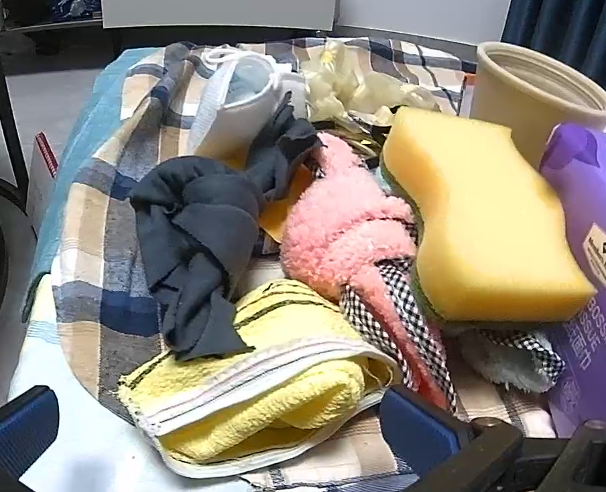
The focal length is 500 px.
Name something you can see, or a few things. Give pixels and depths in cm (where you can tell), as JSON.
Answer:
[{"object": "dark grey cloth", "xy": [197, 247], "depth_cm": 20.9}, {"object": "plaid blanket", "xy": [103, 221], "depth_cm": 25.4}, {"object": "big yellow sponge", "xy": [478, 221]}, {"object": "folded yellow towel", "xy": [271, 389], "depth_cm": 16.9}, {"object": "white sock", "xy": [236, 106], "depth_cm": 24.2}, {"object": "fluffy pink cloth", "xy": [336, 233], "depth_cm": 21.7}]

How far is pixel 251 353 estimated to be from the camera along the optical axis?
181mm

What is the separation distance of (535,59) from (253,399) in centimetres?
29.9

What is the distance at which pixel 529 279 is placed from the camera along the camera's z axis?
0.591 ft

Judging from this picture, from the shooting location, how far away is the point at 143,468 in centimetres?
17.9

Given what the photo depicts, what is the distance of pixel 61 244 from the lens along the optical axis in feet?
0.821

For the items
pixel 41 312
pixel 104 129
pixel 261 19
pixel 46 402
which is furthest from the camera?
pixel 261 19

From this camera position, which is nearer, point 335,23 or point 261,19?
point 261,19

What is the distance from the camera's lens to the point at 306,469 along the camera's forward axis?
18.7 centimetres

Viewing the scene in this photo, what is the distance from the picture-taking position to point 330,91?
33.0 centimetres

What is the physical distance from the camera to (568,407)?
19.9 cm

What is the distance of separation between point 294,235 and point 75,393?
4.78 inches

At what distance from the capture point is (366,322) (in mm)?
199

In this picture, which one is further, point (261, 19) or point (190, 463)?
point (261, 19)

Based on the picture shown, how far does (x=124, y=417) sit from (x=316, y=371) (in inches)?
3.43

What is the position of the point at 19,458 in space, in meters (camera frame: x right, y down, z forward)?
(-0.067, 0.051, 0.098)

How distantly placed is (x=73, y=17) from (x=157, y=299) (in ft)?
4.338

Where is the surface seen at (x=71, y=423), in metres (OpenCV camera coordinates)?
(-0.098, 0.076, 0.188)
